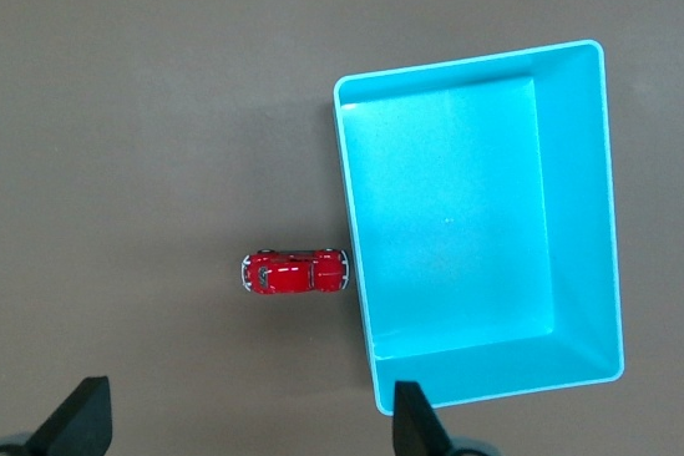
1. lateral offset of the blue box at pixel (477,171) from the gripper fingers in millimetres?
224 right
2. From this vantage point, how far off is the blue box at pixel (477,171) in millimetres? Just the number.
532
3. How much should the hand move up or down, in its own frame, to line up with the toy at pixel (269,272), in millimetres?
37 down
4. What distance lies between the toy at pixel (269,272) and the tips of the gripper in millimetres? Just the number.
342
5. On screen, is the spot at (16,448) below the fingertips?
yes
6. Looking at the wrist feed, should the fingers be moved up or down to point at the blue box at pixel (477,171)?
up
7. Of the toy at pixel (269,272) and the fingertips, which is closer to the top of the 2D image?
the toy at pixel (269,272)
